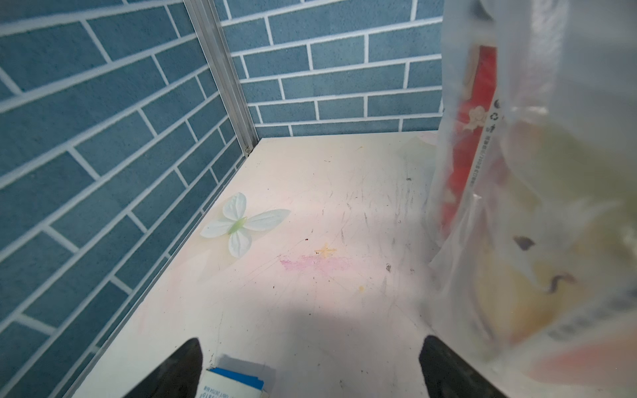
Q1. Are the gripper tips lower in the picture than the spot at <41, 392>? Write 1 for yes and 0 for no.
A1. 0

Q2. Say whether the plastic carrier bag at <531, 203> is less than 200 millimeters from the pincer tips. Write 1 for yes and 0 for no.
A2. 1

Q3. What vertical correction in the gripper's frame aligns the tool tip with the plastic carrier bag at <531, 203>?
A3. 53 millimeters up

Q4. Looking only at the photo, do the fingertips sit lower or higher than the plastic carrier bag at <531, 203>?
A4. lower

